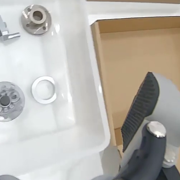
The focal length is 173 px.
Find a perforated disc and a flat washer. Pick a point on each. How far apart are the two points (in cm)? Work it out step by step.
Perforated disc: at (4, 101), depth: about 24.9 cm
Flat washer: at (44, 89), depth: about 31.8 cm
Gap in the image plane: about 5.0 cm
Depth gap = 31.8 - 24.9 = 6.9 cm
Total distance = sqrt(gap in the image plane^2 + depth gap^2) = sqrt(5.0^2 + 6.9^2) = 8.5 cm
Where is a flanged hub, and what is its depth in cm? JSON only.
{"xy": [34, 20], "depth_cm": 30.1}
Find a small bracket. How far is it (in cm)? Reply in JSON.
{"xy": [3, 29], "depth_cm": 28.7}
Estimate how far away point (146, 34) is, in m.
0.390
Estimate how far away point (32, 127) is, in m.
0.306
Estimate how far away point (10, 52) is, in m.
0.306
